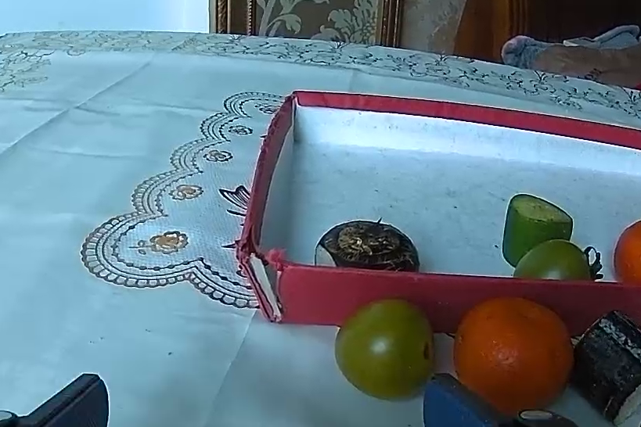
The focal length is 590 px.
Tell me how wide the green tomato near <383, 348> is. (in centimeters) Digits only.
3.3
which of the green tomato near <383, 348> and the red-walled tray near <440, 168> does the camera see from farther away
red-walled tray
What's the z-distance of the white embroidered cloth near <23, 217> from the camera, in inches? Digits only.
11.5
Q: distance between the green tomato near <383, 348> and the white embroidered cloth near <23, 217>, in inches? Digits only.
8.0
